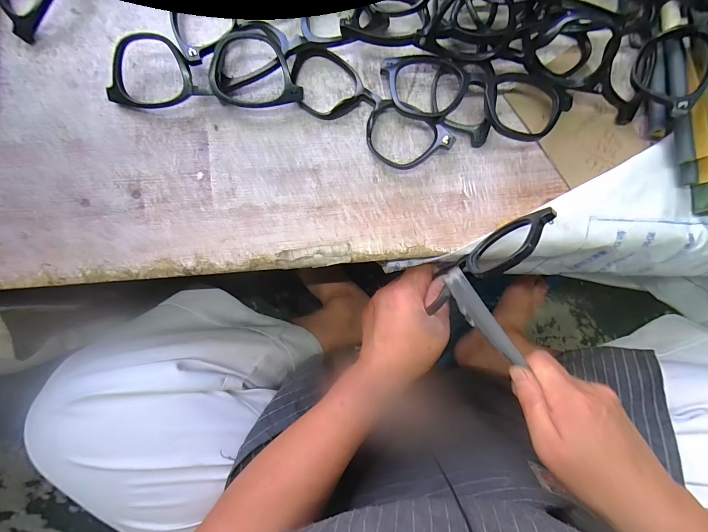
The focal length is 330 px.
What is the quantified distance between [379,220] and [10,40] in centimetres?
31.2

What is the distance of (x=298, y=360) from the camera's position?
0.408 m

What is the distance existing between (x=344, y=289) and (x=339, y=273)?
0.310 ft

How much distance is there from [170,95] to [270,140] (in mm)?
84

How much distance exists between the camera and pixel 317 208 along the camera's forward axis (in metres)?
0.256

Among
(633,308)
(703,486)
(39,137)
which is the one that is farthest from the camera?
(633,308)

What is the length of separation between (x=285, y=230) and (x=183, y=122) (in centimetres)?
11.3

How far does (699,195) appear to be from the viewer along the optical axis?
26.0 centimetres

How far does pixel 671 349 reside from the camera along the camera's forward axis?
38.8cm

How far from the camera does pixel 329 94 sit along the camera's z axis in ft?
0.851

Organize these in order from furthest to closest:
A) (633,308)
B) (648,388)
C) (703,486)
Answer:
1. (633,308)
2. (648,388)
3. (703,486)

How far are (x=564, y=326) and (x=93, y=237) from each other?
114.3cm

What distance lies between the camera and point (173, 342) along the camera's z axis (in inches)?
13.17

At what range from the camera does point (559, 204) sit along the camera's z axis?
0.253m

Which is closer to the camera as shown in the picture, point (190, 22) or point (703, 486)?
point (190, 22)

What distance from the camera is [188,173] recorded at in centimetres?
25.4

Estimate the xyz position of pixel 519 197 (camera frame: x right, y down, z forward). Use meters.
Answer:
(0.130, -0.054, 0.262)

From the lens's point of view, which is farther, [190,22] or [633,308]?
[633,308]

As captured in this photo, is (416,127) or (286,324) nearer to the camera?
(416,127)

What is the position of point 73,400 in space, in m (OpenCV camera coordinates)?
(-0.220, 0.105, 0.262)

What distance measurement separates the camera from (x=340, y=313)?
498mm

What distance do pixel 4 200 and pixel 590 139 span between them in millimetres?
451

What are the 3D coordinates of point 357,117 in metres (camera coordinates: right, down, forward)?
(0.002, -0.116, 0.260)
